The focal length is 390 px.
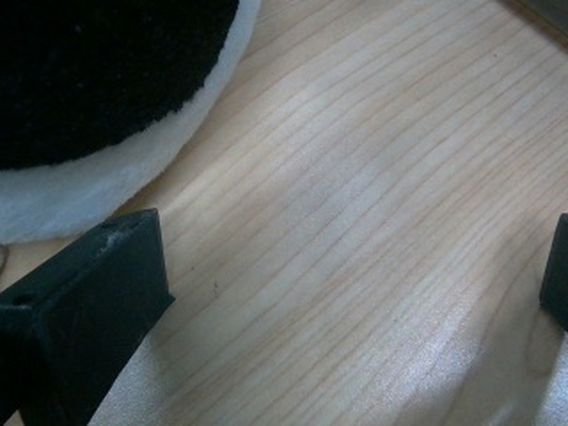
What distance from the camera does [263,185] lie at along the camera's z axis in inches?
4.32

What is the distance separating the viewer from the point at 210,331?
9.4 cm

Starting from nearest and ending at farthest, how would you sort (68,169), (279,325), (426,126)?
(68,169) → (279,325) → (426,126)

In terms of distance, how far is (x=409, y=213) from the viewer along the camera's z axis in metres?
0.103

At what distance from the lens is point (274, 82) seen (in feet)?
0.412

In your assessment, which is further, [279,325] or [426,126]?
[426,126]

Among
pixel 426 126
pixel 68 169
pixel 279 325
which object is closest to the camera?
pixel 68 169

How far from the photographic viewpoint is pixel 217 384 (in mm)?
89

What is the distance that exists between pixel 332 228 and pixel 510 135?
62 mm

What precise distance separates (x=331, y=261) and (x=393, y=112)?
0.052m

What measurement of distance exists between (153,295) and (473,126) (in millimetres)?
100

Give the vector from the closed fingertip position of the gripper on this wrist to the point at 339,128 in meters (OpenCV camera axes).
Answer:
(-0.003, -0.033, 0.004)

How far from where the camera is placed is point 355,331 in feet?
0.299

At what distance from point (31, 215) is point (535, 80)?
14.2 centimetres

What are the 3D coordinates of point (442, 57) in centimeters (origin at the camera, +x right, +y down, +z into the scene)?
(5.4, -5.2, 12.5)

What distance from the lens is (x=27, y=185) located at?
0.068 m

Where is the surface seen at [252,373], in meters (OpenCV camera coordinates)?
(-0.007, 0.037, 0.089)

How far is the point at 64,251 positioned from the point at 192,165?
51 millimetres

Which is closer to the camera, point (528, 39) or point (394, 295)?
point (394, 295)

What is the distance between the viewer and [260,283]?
0.098 m

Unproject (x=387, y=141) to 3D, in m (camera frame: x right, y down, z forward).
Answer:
(0.031, -0.021, 0.113)

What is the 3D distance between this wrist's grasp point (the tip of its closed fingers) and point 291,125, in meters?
0.039

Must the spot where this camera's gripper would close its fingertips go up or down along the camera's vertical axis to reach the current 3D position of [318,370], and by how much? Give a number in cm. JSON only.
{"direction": "down", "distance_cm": 2.9}

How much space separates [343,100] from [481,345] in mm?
80

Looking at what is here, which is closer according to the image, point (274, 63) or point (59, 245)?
point (59, 245)

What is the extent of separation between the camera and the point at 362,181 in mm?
108

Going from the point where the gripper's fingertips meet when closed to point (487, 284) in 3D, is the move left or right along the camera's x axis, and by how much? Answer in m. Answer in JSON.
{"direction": "right", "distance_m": 0.032}
